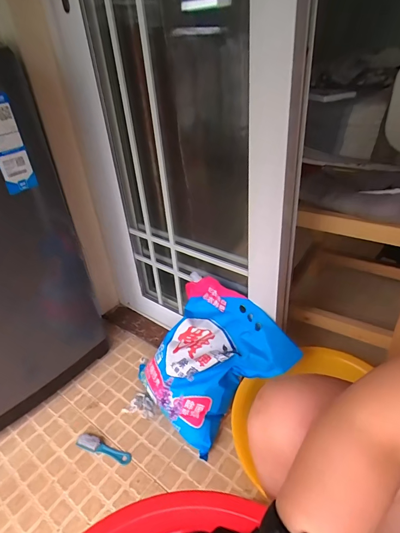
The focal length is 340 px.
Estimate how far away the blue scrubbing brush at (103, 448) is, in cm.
87.3
